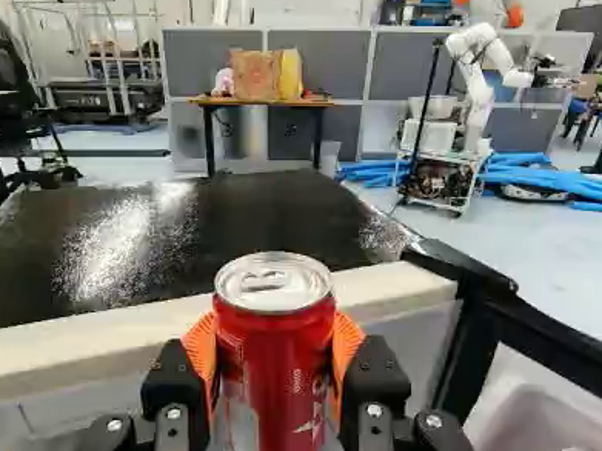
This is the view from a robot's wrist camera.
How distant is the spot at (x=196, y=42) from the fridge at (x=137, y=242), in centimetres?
306.4 centimetres
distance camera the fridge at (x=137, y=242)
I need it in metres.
0.367 metres
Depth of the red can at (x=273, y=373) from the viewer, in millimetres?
151 millimetres
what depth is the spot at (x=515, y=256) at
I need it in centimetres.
223.6 centimetres
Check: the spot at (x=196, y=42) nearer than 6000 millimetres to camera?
Yes
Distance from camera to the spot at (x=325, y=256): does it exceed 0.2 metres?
Yes
